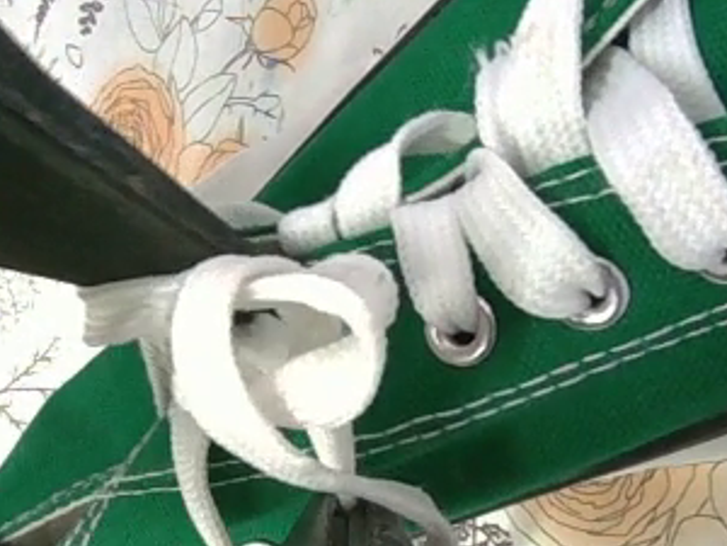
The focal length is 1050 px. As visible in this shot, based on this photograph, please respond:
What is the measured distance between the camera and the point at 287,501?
0.15 meters

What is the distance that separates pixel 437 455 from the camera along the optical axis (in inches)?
5.67

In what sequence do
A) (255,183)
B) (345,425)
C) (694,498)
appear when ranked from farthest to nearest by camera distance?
(255,183) → (694,498) → (345,425)

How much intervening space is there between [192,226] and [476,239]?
39 mm

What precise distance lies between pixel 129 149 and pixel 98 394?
0.08 metres

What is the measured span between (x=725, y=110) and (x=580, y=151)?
1.8 cm

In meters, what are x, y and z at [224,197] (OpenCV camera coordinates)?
(-0.032, -0.017, 0.244)

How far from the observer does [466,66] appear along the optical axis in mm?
163

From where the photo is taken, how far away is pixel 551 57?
130 mm

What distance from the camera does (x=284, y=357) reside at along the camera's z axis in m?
0.12

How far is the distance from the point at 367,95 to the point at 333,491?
7.7 cm

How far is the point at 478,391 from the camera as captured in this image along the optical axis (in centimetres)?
13.8

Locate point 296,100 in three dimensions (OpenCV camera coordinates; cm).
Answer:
(-1.5, -3.7, 23.2)

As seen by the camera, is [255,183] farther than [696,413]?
Yes

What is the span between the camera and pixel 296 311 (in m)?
0.12

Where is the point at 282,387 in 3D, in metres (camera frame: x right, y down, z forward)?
(-0.009, 0.013, 0.121)

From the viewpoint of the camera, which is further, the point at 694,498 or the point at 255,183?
the point at 255,183

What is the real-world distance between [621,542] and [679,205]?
81 millimetres

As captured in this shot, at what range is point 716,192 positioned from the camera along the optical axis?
0.11 meters

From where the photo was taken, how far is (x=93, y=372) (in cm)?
21.6

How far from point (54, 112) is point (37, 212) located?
18 mm

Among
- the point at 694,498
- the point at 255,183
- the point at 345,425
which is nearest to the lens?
the point at 345,425
